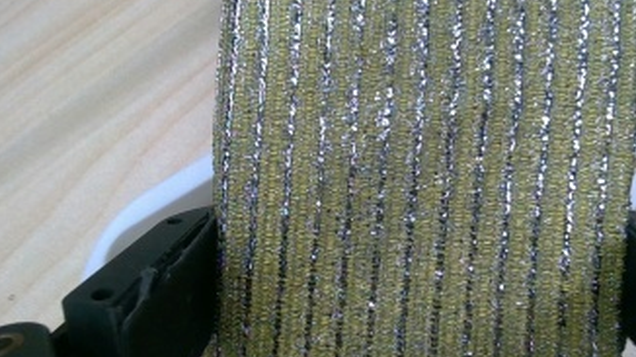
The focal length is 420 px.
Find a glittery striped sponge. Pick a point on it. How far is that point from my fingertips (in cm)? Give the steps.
Where the fingertips would meet: pixel (413, 229), depth ≈ 11.2 cm
Glittery striped sponge: pixel (424, 131), depth ≈ 7.7 cm
Forward = object depth - fingertip depth = 7.7 - 11.2 = -3.5 cm
Right of the fingertips ≈ -0.1 cm
Down from the fingertips ≈ -2.0 cm
Straight-line distance = √(forward² + right² + down²) = √((-3.5)² + (-0.1)² + (-2.0)²) = 4.0 cm
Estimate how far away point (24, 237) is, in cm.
13.7
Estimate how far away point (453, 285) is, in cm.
7.8
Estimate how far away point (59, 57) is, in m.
0.15
